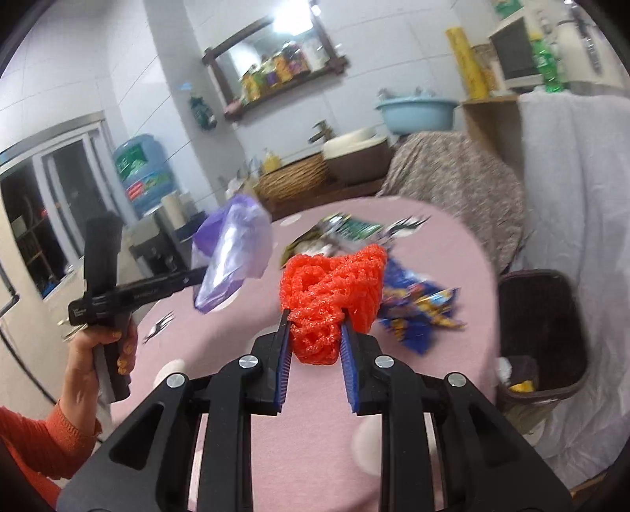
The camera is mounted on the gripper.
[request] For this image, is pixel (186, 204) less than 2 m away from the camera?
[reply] yes
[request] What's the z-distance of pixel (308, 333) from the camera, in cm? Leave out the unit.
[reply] 10.1
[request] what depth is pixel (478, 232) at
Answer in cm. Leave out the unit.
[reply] 78.1
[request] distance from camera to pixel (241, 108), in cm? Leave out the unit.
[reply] 114.0
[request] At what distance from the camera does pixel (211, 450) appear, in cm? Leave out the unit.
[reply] 3.9
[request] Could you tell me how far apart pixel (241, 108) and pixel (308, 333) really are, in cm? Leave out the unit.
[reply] 140.9
